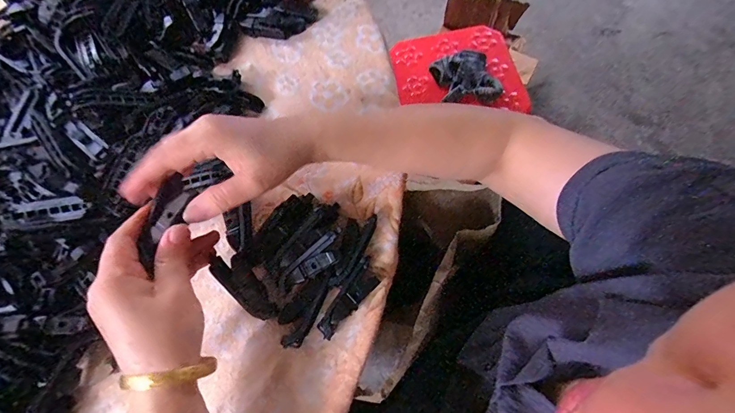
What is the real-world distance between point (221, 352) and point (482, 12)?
3.184 ft

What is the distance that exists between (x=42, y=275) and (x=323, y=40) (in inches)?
13.88

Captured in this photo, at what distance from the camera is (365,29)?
408 mm

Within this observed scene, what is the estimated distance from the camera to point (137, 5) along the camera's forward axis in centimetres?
37.5

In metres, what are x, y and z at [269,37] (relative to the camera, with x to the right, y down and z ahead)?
(-0.114, -0.196, 0.405)

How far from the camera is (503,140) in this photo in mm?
330

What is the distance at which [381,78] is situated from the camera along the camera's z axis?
0.38 m

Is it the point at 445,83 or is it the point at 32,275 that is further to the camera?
the point at 445,83

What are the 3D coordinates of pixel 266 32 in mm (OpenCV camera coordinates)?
(-116, -201, 404)

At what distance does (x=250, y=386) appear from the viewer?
0.28 m

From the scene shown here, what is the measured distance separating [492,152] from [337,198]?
6.16 inches

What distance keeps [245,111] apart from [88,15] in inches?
7.37

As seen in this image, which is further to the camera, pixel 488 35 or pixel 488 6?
pixel 488 6

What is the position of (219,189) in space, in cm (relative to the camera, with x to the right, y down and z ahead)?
(-10.4, -1.2, 24.6)

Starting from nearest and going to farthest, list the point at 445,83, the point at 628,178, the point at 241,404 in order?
the point at 628,178, the point at 241,404, the point at 445,83

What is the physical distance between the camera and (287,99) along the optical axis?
0.38m

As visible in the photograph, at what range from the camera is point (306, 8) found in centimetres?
41.5

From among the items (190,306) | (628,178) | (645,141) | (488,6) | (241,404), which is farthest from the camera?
(645,141)

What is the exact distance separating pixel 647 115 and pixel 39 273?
1.60 metres

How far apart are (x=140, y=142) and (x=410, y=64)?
1.873ft

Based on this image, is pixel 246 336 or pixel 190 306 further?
pixel 246 336

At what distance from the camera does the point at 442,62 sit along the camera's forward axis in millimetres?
695

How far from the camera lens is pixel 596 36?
1.05 m
